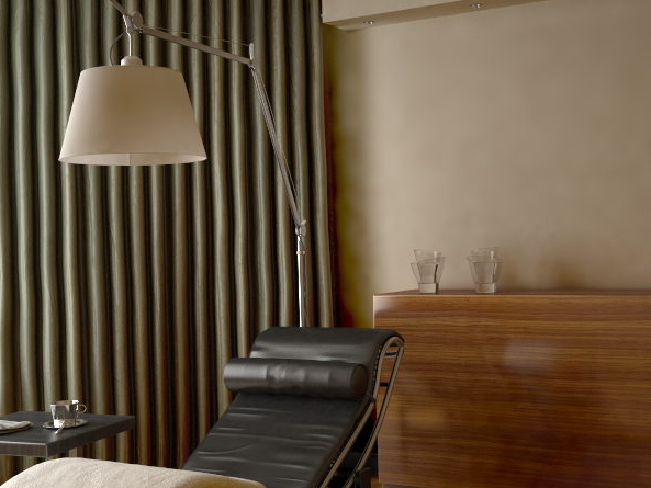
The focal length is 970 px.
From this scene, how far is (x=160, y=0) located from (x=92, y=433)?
82.7 inches

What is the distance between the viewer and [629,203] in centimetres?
405

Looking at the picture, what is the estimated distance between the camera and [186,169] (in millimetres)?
4538

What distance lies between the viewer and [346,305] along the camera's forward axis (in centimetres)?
478

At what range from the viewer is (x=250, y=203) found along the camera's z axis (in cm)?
458

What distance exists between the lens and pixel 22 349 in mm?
4274

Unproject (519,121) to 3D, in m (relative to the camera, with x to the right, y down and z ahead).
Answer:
(0.87, -0.55, 4.29)

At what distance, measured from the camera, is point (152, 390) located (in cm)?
449

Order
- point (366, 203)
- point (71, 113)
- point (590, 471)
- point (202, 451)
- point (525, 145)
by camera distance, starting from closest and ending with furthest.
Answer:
point (71, 113)
point (202, 451)
point (590, 471)
point (525, 145)
point (366, 203)

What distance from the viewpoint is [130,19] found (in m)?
3.02

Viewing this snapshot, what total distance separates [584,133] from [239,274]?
1.67 meters

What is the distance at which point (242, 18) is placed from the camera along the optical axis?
4583 millimetres

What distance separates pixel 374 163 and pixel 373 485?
1.51 m

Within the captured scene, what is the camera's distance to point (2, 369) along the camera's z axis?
4245 millimetres

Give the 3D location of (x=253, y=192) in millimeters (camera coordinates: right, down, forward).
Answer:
(-339, -243, 4555)

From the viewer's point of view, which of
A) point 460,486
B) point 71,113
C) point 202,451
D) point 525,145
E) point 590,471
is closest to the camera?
point 71,113

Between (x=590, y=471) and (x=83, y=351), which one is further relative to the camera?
(x=83, y=351)

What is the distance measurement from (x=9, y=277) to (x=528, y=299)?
222 centimetres

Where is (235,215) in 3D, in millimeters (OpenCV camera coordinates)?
(-418, -133, 4522)

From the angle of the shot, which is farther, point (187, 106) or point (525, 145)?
point (525, 145)

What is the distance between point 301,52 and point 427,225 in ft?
3.32

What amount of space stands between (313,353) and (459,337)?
2.25 feet
